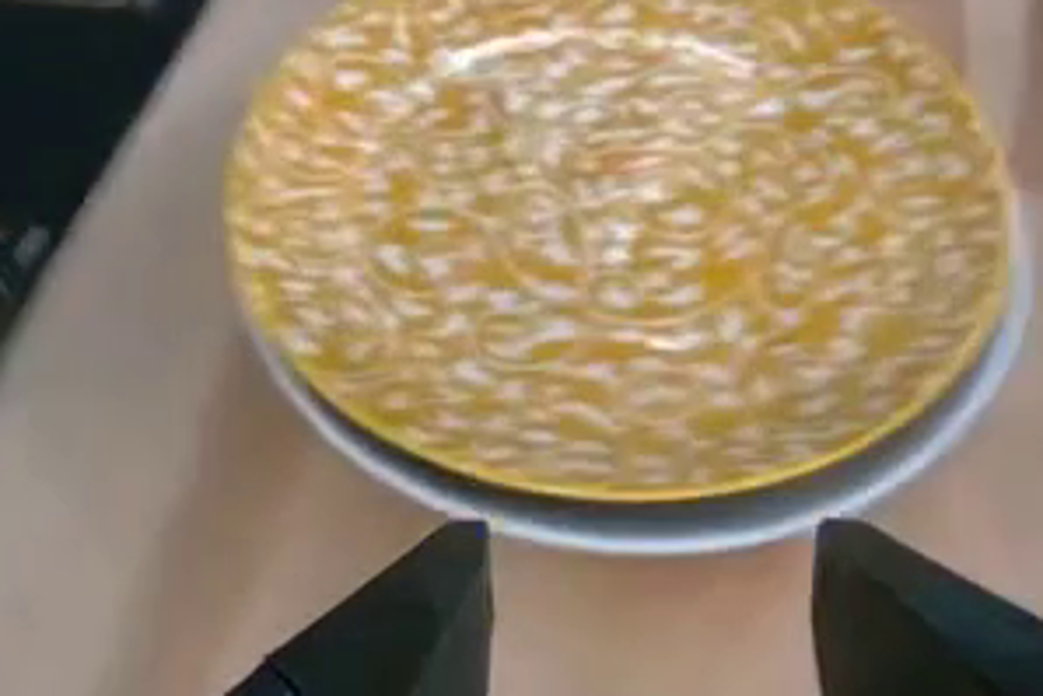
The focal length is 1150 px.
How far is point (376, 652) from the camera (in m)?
0.076
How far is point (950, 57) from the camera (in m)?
0.412
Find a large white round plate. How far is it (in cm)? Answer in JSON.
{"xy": [733, 522], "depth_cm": 27.1}
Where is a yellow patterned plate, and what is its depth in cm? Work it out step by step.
Pixel: (614, 197)
Edge pixels: (229, 216), (1013, 216)
Size in pixels = 1013 − 229 = 784 px
Real size ≈ 21.3 cm
Depth = focal length × real size / size in pixels = 1150 × 21.3 / 784 = 31.2 cm
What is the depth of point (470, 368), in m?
0.299
